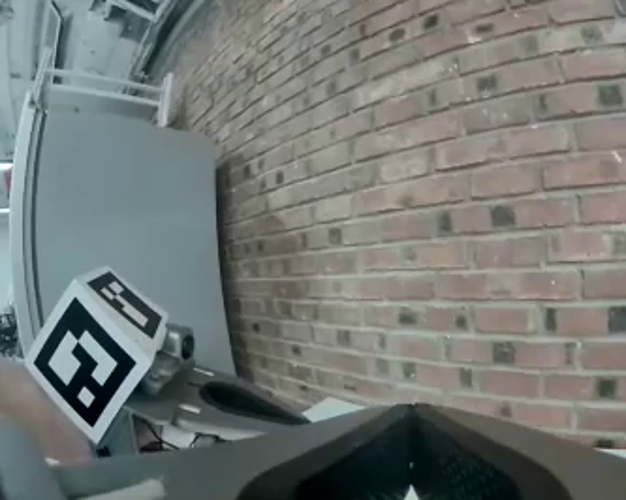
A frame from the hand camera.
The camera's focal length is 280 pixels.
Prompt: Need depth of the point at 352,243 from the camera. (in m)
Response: Its depth is about 0.612 m.

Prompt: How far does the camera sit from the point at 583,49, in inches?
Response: It's 10.4 in away.

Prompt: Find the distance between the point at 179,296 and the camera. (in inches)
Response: Roughly 32.1 in from the viewpoint.

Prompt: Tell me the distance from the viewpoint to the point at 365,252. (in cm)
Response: It's about 58.8 cm away.

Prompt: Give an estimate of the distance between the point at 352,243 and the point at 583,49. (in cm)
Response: They're about 56.9 cm apart.

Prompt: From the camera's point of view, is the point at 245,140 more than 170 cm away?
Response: No.

